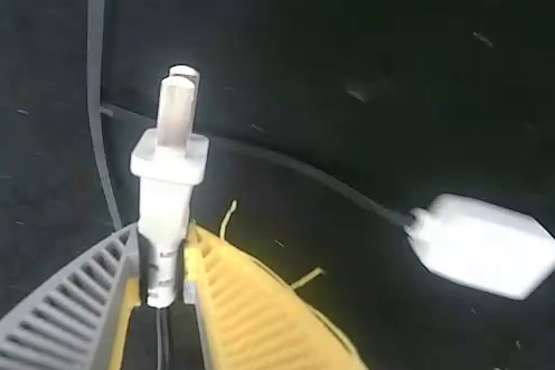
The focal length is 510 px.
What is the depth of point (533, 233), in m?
0.195
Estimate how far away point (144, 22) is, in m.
0.162
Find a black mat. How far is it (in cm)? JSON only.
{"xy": [361, 19], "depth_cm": 16.3}
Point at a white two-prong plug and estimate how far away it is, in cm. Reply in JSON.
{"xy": [168, 170], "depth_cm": 11.3}
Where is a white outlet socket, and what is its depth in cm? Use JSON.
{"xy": [485, 246], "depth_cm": 19.1}
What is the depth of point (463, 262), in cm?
19.6
